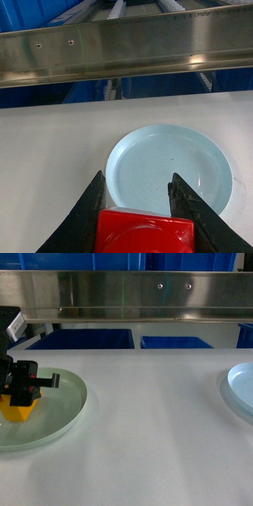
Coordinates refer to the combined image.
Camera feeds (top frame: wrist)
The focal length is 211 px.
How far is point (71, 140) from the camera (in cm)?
40.8
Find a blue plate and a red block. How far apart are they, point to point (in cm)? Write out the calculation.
Blue plate: at (169, 168), depth ≈ 33.5 cm
Red block: at (145, 232), depth ≈ 6.5 cm
Gap across the image ≈ 7.9 cm
Depth gap = 33.5 - 6.5 = 27.0 cm
Distance = sqrt(gap across the image^2 + depth gap^2) = sqrt(7.9^2 + 27.0^2) = 28.1 cm
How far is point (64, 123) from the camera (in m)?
0.443
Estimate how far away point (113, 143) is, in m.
0.389
